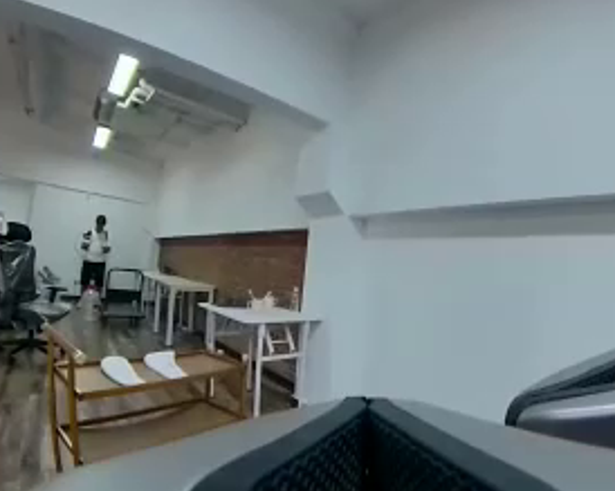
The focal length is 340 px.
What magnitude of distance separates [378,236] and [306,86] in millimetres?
1158

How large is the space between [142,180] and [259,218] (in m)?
3.81

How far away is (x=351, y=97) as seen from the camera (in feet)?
8.02

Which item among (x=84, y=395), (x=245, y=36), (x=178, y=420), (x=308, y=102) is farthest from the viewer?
(x=308, y=102)

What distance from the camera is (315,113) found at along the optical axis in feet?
7.44

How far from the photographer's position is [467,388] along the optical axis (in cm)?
163.5

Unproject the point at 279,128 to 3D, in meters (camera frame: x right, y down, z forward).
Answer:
(-0.305, -1.190, 3.382)

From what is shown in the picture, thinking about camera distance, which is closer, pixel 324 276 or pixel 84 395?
pixel 84 395

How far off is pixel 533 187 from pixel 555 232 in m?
0.26

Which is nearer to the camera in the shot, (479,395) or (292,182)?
(479,395)

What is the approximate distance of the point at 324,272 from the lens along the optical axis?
2.44m

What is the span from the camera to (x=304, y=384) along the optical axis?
243.3 cm

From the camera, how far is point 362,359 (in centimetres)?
226.9

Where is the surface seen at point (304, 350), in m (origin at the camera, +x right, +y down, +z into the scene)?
(-0.034, 0.740, 2.339)

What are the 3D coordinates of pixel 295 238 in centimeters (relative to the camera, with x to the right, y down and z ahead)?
(-11.5, -6.2, 311.4)

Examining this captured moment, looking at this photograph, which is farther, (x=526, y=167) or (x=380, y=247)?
(x=380, y=247)

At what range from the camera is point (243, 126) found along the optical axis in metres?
4.10

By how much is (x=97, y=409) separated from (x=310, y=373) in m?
1.52

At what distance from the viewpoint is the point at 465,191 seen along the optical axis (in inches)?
64.26

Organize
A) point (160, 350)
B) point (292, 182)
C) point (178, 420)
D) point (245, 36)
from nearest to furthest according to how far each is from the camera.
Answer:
1. point (178, 420)
2. point (245, 36)
3. point (292, 182)
4. point (160, 350)

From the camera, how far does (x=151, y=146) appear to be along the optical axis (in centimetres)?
601.0

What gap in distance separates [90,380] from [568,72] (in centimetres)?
231.4

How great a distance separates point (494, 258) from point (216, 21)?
6.919 ft
